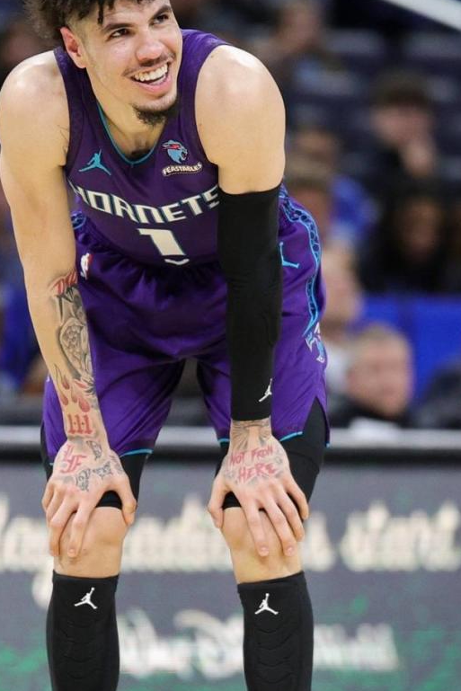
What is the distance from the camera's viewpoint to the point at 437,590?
7.05m

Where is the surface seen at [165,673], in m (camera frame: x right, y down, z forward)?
(-0.18, 0.94, 6.72)

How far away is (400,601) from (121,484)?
284 centimetres

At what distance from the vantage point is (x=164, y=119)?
4182 millimetres

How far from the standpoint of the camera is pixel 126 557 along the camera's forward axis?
6663 mm

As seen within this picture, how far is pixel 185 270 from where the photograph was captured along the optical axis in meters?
4.42

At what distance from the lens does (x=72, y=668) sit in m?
4.37

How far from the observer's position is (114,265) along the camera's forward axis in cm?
445

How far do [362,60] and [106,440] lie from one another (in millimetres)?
9378

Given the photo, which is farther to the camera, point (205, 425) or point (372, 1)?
point (372, 1)

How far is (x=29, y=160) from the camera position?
4.25 meters

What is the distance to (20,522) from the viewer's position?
259 inches

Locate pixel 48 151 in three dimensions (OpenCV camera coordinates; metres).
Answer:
(-0.33, -0.35, 4.26)

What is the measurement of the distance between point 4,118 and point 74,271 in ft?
1.05

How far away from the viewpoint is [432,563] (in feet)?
23.1

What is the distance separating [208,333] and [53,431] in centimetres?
35

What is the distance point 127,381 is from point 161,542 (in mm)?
2325

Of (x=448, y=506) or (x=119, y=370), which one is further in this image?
(x=448, y=506)

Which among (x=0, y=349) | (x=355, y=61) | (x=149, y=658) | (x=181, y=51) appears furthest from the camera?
(x=355, y=61)

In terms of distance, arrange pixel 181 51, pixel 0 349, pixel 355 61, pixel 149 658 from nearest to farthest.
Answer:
pixel 181 51 → pixel 149 658 → pixel 0 349 → pixel 355 61

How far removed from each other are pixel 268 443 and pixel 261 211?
426 mm

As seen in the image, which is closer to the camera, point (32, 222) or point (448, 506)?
point (32, 222)

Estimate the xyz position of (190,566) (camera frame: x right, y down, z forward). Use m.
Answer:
(-0.11, 0.63, 6.77)
